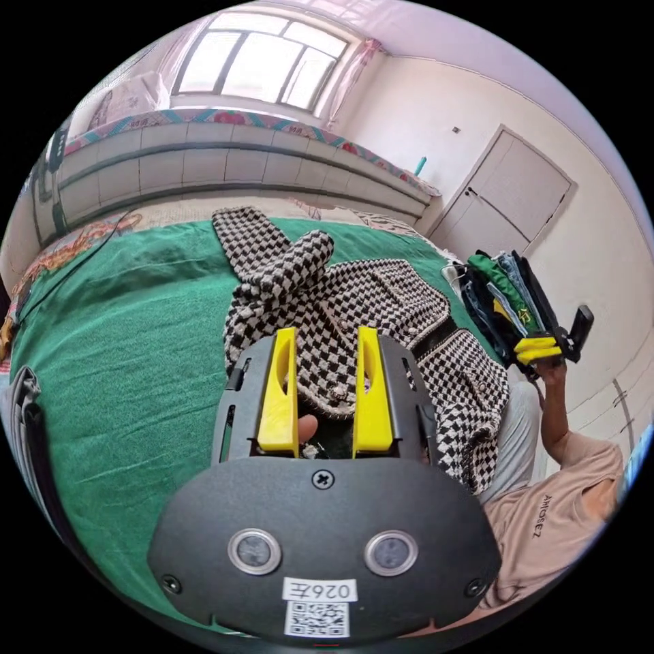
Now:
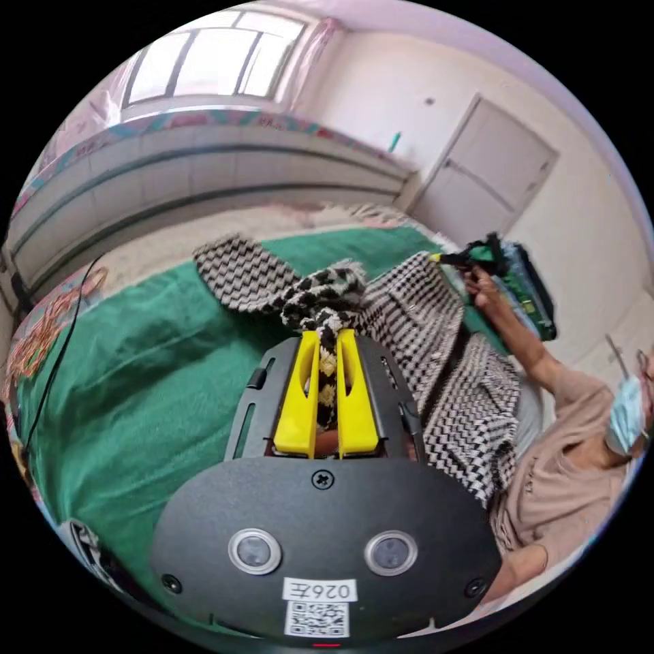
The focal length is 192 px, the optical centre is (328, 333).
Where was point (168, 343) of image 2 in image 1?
[174, 262]
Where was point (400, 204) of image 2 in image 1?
[420, 226]
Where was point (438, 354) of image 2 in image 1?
[415, 330]
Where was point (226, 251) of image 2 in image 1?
[238, 216]
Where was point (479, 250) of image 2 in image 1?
[478, 257]
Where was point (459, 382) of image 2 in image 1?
[434, 363]
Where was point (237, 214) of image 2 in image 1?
[257, 199]
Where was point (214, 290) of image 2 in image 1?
[220, 237]
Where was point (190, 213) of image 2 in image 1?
[220, 198]
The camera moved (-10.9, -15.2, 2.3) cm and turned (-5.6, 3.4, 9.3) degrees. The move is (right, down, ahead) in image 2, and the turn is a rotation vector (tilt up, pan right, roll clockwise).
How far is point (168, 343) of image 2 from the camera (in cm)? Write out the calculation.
Match in image 1: (174, 262)
Lens distortion: too large to triangulate
Estimated depth ≈ 28.7 cm
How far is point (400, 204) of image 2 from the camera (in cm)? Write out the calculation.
Match in image 1: (420, 226)
Lens distortion: too large to triangulate
Estimated depth ≈ 252.2 cm
